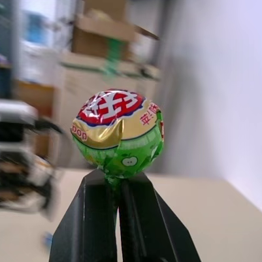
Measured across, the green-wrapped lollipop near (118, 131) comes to three centimetres.
